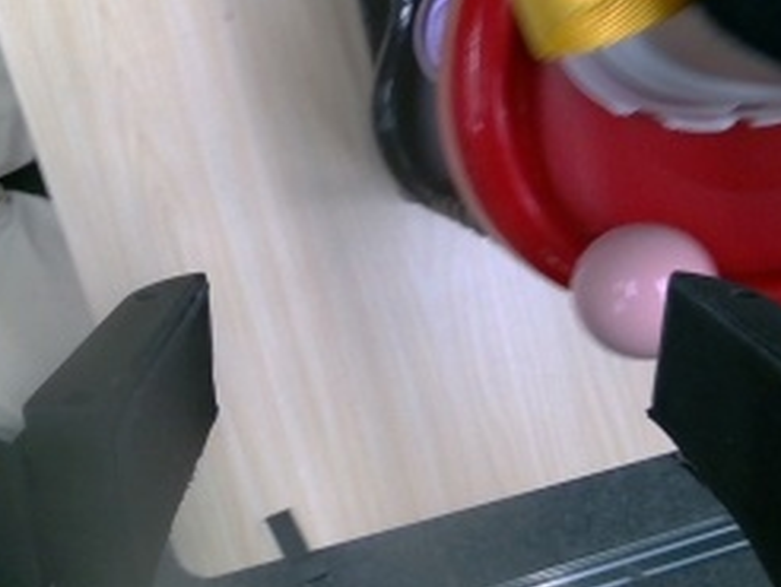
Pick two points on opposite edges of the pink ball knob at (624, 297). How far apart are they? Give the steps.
Actual size ~ 3.1 cm
Edge pixels: (596, 337), (674, 229)
Size in the image = sqrt((674 - 596)**2 + (337 - 229)**2) = 133 px
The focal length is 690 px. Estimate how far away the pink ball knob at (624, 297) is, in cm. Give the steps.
Distance from the camera = focal length * actual size / size in the image = 690 * 3.1 / 133 = 16.1 cm
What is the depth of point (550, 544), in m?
1.331
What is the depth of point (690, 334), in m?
0.091
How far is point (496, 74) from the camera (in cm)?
17.0
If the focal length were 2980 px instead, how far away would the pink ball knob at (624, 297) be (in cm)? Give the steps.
Distance from the camera = focal length * actual size / size in the image = 2980 * 3.1 / 133 = 69.5 cm
